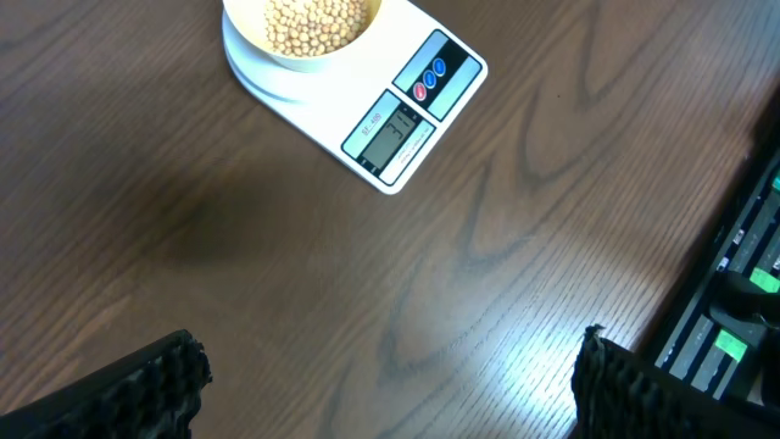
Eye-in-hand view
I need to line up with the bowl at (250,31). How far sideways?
Left: 11.0 centimeters.
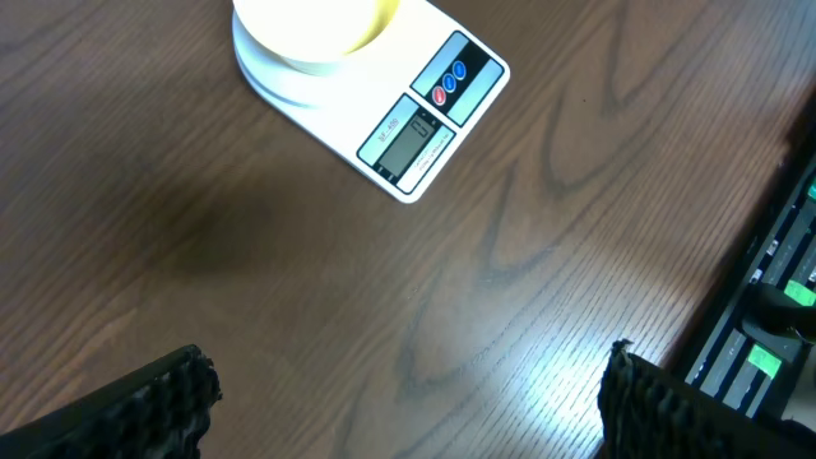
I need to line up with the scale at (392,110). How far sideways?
Left: 1.7 centimeters.
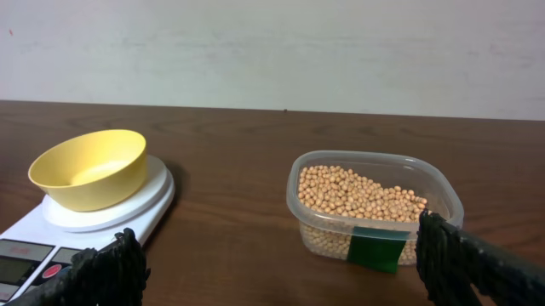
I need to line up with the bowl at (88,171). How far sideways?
Left: 23.4 centimeters.
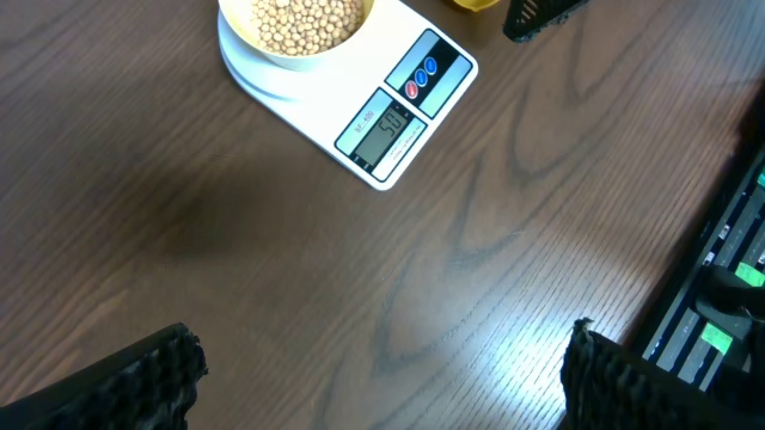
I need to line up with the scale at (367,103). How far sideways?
Left: 1.7 centimeters.
